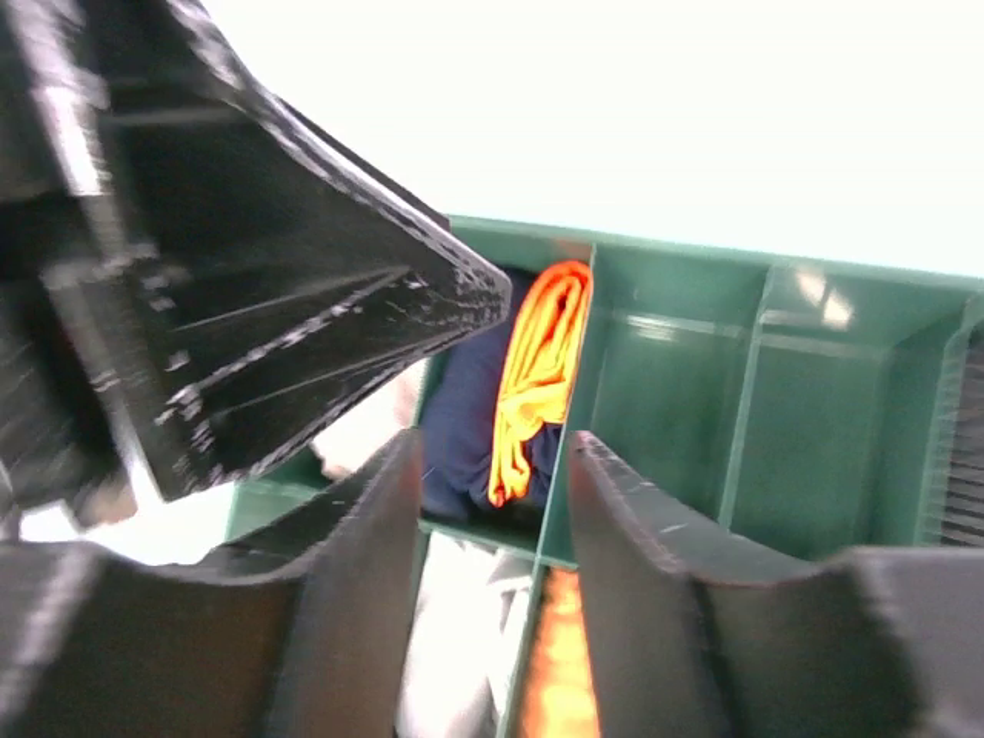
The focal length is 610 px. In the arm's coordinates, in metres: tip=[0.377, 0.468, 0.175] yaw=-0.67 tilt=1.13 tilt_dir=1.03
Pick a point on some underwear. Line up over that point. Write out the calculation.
Underwear: pixel (523, 385)
Spot straight below the gripper: (583, 468)
Error right in the image ≈ -0.014 m
Error up in the image ≈ 0.029 m
Image right, in the arm's axes = (cos(yaw), sin(yaw)) = (cos(-0.67), sin(-0.67)) = (0.784, -0.621)
Image up, in the arm's axes = (-sin(yaw), cos(yaw)) = (0.621, 0.784)
Move = error right * image right + error up * image up = -0.014 * (0.784, -0.621) + 0.029 * (0.621, 0.784) = (0.007, 0.031) m
Goal = tip + move = (0.377, 0.468) + (0.007, 0.031) = (0.384, 0.499) m
Length of the move = sqrt(0.007^2 + 0.031^2) = 0.032 m
Lined up before moving (within 0.02 m)? 0.032 >= 0.02, so no
